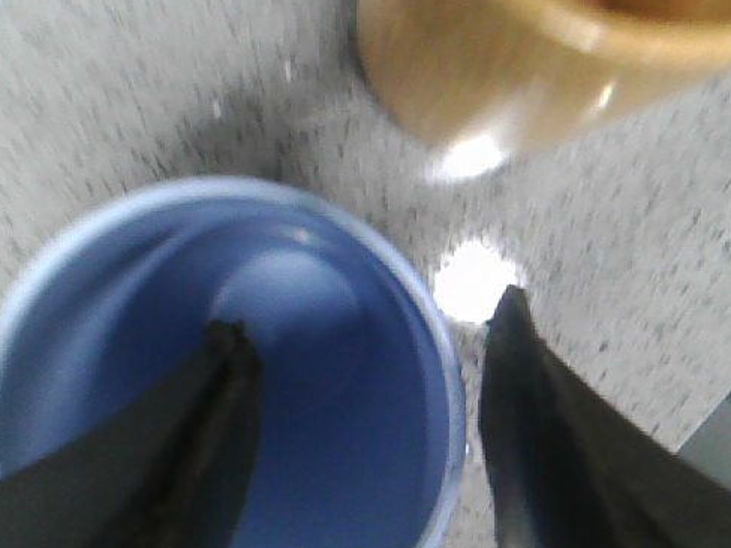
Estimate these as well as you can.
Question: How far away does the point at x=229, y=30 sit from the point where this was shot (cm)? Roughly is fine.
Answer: Looks like 22 cm.

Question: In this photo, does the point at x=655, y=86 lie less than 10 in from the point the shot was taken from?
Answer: Yes.

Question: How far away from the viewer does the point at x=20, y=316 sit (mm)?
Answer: Somewhere near 120 mm.

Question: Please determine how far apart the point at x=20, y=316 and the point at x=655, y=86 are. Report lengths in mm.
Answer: Estimated: 106 mm.

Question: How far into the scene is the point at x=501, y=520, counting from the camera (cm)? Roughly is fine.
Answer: Estimated at 11 cm.

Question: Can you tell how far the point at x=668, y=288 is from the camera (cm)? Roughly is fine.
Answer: The camera is 23 cm from the point at x=668, y=288.

